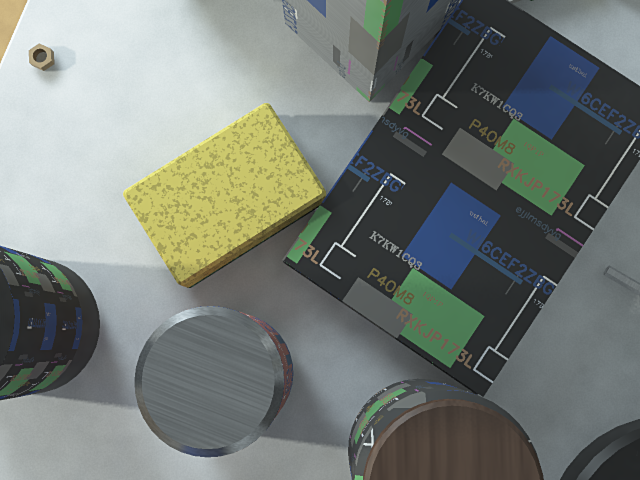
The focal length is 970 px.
- From the viewpoint of this shot, is the nut at [38, 50] under 40 inches away?
- Yes
- distance the sponge at [225, 196] and the nut at [38, 50]
- 5.7 inches
- Would you say point [190, 251] or the can at [212, 380] is farther from the camera?
- Point [190, 251]
- How far into the scene is the sponge at [225, 196], counting from the camera?
- 20.6 inches
